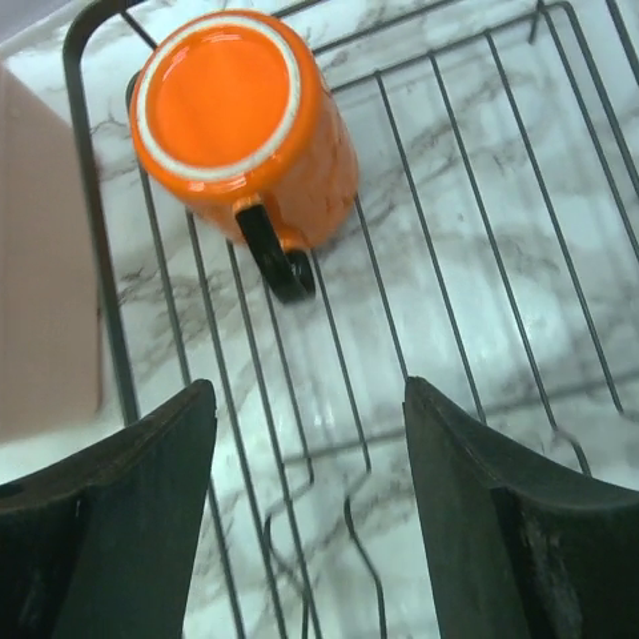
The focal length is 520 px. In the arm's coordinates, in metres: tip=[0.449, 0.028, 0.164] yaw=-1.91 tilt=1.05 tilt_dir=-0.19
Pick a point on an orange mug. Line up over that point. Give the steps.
Orange mug: at (244, 112)
Where the gripper would land: (386, 398)
Offset right in the picture: about -0.035 m
Offset up in the picture: about 0.109 m
Picture right, in the arm's axes = (cos(yaw), sin(yaw)) = (cos(-1.91), sin(-1.91)) = (-0.333, -0.943)
Picture up, in the arm's axes = (-sin(yaw), cos(yaw)) = (0.943, -0.333)
Move = offset right * picture right + offset up * picture up = -0.035 * (-0.333, -0.943) + 0.109 * (0.943, -0.333) = (0.114, -0.003) m
Goal = tip + move = (0.449, 0.028) + (0.114, -0.003) = (0.563, 0.025) m
Length of the move = sqrt(0.114^2 + (-0.003)^2) = 0.114 m
Lined up before the move (within 0.02 m)? 0.114 >= 0.02, so no
